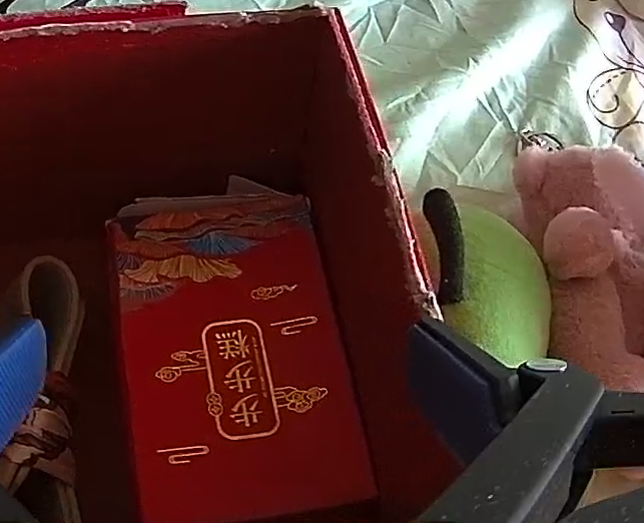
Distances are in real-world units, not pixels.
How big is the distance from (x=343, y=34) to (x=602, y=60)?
0.27 meters

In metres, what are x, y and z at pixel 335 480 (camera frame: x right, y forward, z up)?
(0.006, 0.253, -0.076)

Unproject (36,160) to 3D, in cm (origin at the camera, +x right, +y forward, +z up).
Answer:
(-11.3, 28.1, 3.8)

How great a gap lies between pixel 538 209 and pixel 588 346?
0.09 metres

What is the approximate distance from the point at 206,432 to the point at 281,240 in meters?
0.09

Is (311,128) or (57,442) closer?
(57,442)

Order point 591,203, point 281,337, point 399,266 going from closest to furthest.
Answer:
point 399,266 < point 281,337 < point 591,203

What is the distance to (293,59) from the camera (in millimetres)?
265

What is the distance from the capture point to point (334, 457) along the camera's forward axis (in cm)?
25.7

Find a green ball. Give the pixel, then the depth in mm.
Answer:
(501, 284), 265 mm

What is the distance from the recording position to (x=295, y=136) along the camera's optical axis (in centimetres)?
30.3

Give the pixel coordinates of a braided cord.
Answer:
[40, 414]

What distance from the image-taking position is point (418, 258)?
205mm

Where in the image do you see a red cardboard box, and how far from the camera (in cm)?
[352,85], 23.1 cm

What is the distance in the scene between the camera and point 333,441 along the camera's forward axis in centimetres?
26.0

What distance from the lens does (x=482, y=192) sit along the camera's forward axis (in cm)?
35.6

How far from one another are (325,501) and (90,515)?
8.6 cm

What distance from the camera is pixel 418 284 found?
19.9cm

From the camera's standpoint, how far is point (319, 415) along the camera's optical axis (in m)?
0.26

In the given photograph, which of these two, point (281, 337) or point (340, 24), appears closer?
point (340, 24)
